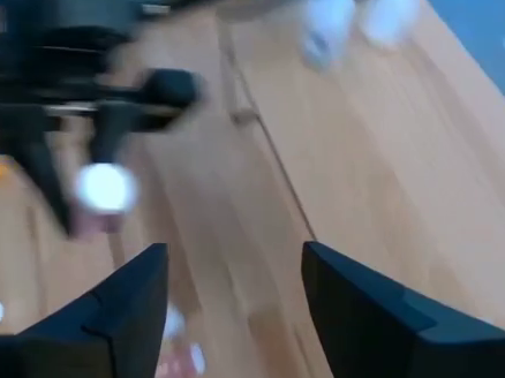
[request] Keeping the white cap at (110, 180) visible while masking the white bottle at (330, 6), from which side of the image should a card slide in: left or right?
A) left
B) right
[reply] B
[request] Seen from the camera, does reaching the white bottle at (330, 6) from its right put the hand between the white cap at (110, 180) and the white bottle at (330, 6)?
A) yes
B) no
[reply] B
